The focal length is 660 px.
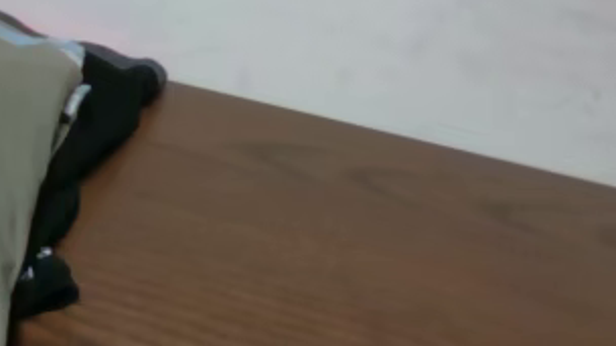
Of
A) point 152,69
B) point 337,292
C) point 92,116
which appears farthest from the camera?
point 152,69

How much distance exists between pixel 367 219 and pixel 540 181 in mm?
216

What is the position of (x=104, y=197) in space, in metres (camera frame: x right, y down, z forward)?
(-0.133, 0.016, 0.418)

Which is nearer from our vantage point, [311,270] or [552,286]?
[311,270]

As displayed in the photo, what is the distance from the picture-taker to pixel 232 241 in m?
0.414

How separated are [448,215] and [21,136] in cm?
31.6

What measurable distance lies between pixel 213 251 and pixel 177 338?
0.081 m

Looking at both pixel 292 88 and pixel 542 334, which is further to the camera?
pixel 292 88

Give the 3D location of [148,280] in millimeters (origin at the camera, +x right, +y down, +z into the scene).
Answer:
(-90, 60, 361)

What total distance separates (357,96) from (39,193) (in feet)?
1.089

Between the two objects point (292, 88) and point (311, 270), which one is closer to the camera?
point (311, 270)

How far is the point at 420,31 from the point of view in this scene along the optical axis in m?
0.591

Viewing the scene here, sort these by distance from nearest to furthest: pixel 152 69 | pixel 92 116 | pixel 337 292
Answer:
pixel 337 292, pixel 92 116, pixel 152 69

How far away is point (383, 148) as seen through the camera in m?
0.597

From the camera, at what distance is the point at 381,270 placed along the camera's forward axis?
43.1cm

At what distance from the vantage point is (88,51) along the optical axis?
0.526 metres

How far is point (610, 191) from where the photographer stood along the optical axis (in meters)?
0.643

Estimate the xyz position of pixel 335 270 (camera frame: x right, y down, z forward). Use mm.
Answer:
(16, 61, 417)

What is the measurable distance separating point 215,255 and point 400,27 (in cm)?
29.5

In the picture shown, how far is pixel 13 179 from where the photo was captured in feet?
1.133

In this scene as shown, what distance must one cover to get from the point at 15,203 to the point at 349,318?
0.196m

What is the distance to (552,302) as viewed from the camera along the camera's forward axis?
45.1 cm

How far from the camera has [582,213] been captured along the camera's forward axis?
0.584 metres
